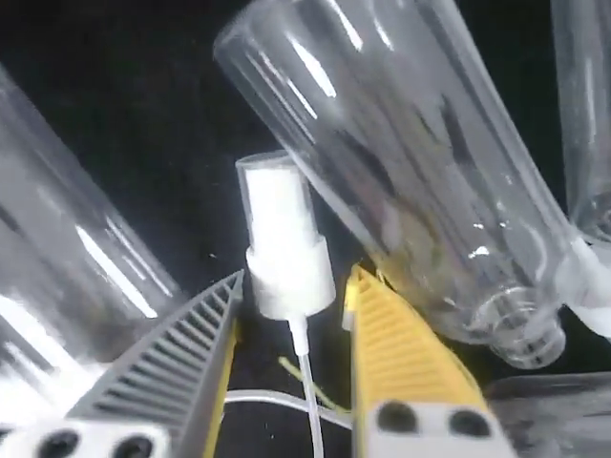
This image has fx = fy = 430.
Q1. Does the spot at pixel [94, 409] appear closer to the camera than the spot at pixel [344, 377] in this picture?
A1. yep

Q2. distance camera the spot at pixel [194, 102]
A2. The camera is 12.0 cm from the spot at pixel [194, 102].

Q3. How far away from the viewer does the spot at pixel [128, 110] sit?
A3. The camera is 12.1 cm from the spot at pixel [128, 110].

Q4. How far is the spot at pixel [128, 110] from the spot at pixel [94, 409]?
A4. Estimated: 7.8 cm.

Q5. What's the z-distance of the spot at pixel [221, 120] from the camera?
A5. 12.1 cm.

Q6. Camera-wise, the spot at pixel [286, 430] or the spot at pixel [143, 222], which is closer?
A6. The spot at pixel [143, 222] is nearer.

